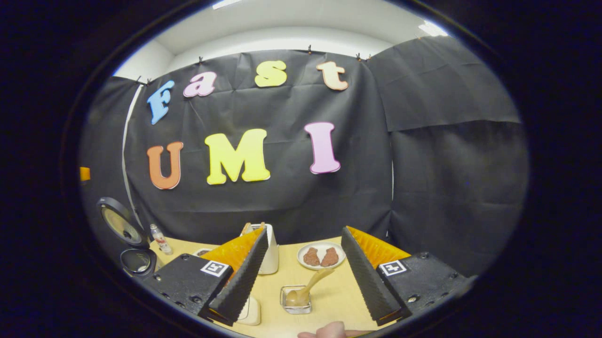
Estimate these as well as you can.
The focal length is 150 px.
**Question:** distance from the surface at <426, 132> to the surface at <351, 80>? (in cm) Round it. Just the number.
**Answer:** 63

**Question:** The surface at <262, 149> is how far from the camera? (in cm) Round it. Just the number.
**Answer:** 78

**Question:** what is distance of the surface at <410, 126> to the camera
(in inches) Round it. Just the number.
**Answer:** 27

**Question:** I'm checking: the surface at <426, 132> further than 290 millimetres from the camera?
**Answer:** yes

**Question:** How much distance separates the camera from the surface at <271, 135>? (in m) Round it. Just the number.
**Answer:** 0.79

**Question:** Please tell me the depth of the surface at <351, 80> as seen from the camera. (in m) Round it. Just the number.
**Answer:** 0.83

